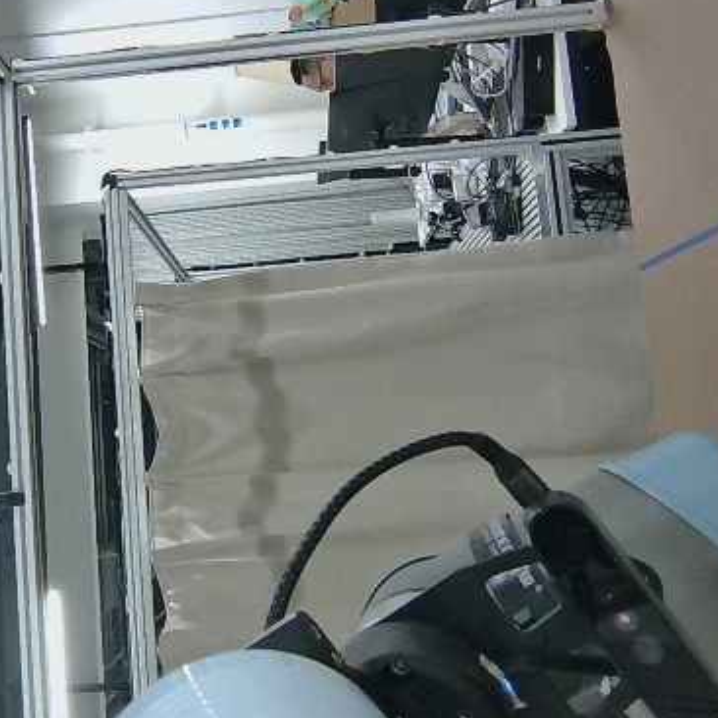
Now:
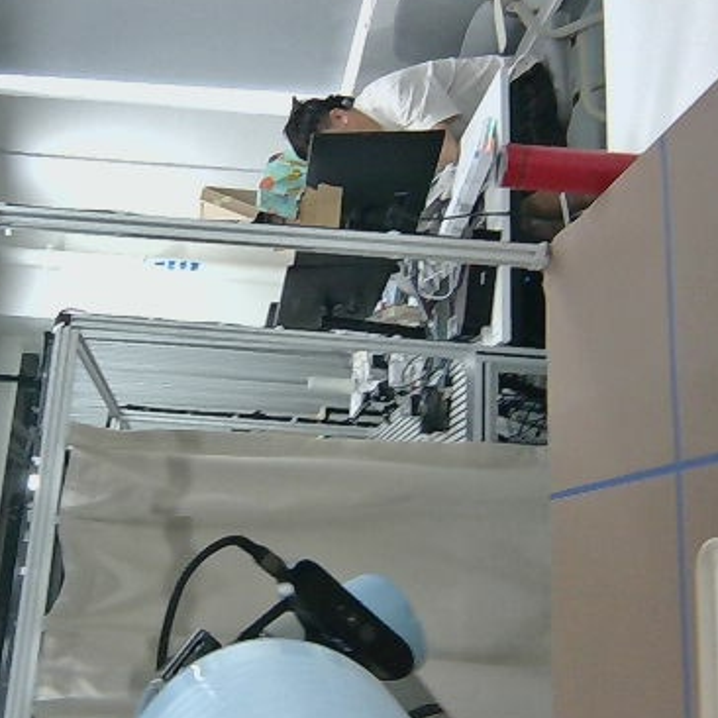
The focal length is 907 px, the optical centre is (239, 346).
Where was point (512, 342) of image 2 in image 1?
[579, 126]
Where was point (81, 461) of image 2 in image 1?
[152, 320]
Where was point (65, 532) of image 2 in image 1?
[150, 391]
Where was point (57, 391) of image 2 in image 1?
[117, 256]
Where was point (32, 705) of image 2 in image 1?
[149, 555]
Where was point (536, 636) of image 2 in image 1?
[638, 421]
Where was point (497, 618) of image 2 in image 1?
[596, 409]
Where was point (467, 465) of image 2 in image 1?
[547, 261]
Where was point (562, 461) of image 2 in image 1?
[649, 227]
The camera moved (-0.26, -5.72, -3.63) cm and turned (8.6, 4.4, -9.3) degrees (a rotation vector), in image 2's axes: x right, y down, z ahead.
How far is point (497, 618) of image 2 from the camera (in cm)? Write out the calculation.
Match in image 1: (596, 409)
Lens distortion: small
With the camera's turn undone = (596, 409) rotated by (-8.6, -4.4, 9.3) degrees = (500, 596)
Disparity in y = 596 − 618 = -22 px
Pixels from centre = 596 − 346 = 250 px
Depth = (focal length × move down − pixels from centre × move ahead) / disparity = (907 × (-5.72) − 250 × (-3.63)) / (-22) = (-5188.04 − (-907.5)) / (-22) = -4280.54 / (-22) = 194.6 cm
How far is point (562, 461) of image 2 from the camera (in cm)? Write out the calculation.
Match in image 1: (649, 227)
Lens distortion: small
With the camera's turn undone = (649, 227) rotated by (-8.6, -4.4, 9.3) degrees = (569, 425)
Disparity in y = 425 − 461 = -36 px
Pixels from centre = 425 − 346 = 79 px
Depth = (focal length × move down − pixels from centre × move ahead) / disparity = (907 × (-5.72) − 79 × (-3.63)) / (-36) = (-5188.04 − (-286.77)) / (-36) = -4901.27 / (-36) = 136.1 cm
